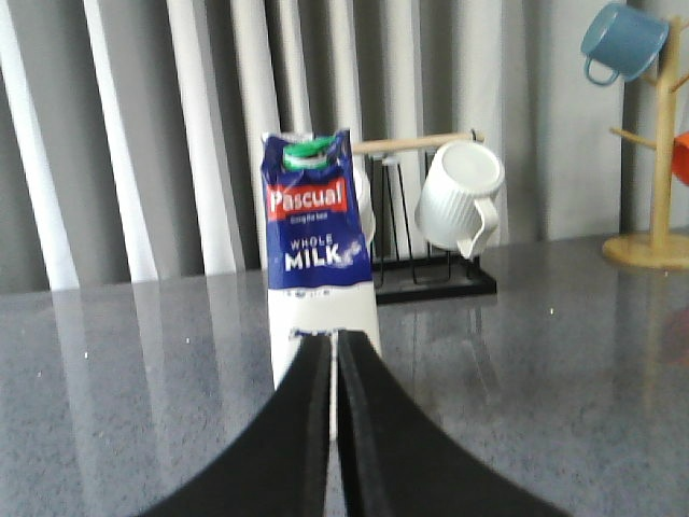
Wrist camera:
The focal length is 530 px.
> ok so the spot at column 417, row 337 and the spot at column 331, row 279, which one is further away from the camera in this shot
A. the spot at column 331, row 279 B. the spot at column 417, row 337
B.
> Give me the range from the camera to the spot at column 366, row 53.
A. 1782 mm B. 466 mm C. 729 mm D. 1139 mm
C.
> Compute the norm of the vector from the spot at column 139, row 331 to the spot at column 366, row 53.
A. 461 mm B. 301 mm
A.
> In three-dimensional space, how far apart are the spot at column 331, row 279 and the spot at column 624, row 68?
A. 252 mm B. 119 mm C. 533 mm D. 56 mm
C.
